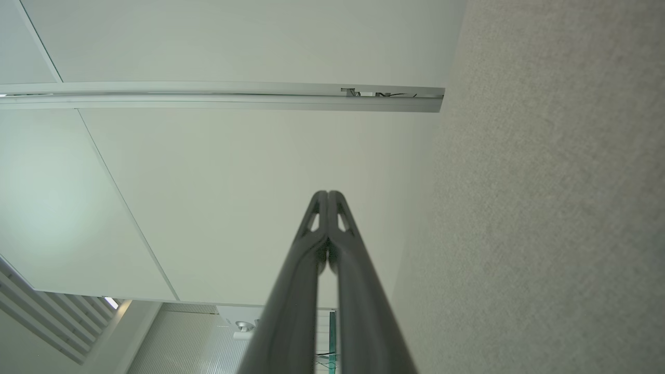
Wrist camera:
lens-to-pixel (534, 150) distance: 18 centimeters.
estimated depth of pixel (513, 107): 20 centimeters.
pixel (572, 114) depth from viewpoint: 15 centimeters.
depth reading for pixel (297, 14): 55 centimeters.
pixel (466, 232) camera distance: 27 centimeters.
z offset pixel (82, 186) from pixel (324, 38): 26 centimeters.
direct distance pixel (82, 186)–pixel (466, 232): 114 centimeters.
pixel (297, 14) ↔ pixel (513, 107) distance: 52 centimeters.
